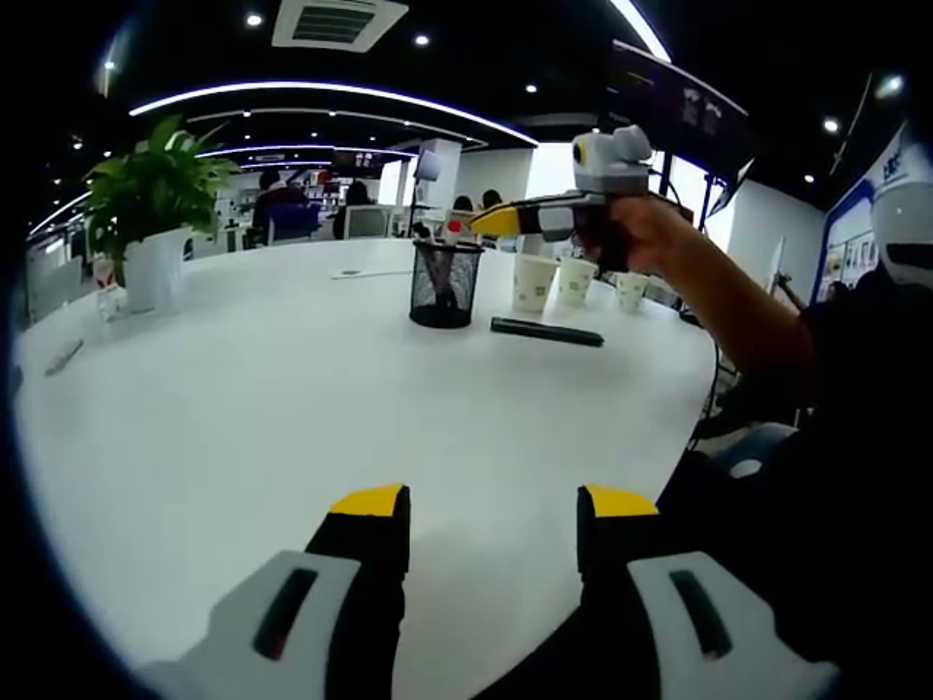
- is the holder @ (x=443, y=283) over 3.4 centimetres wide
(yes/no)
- Yes
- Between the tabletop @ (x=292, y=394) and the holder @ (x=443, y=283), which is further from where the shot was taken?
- The holder
